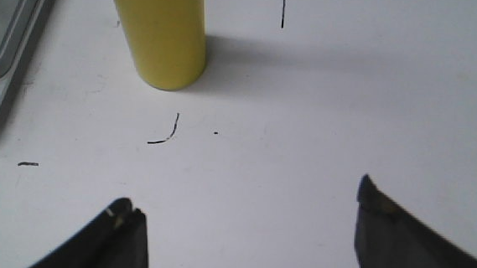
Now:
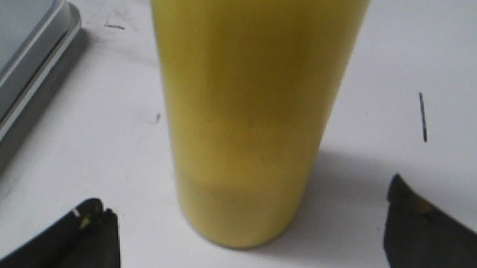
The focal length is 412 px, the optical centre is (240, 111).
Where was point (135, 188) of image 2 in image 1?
[110, 65]
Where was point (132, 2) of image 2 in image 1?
out of view
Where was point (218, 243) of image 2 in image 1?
[160, 89]
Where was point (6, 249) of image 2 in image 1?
[45, 100]
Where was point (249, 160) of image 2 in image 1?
[162, 40]
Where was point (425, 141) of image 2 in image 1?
[282, 27]
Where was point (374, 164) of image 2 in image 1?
[248, 42]
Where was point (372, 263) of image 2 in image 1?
[241, 93]
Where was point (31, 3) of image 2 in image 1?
out of view
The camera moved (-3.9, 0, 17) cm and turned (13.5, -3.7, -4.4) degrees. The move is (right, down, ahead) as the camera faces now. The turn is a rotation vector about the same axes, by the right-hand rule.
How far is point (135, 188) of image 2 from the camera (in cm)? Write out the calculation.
Match in image 1: (110, 65)
Lens distortion: small
Corrected for the turn = (110, 65) rotated by (-13.5, 3.7, 4.4) degrees = (139, 154)
Disparity in y = 154 - 188 = -34 px
Pixels from centre = 154 - 111 = 43 px
Depth = (focal length * move down - pixels from centre * move ahead) / disparity = (412 * 0 - 43 * 17) / (-34) = (0 - 731) / (-34) = -731 / (-34) = 21.5 cm
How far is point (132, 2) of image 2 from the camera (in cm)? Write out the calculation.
Match in image 1: out of view, so can't triangulate
Estimated depth ~ 31.0 cm
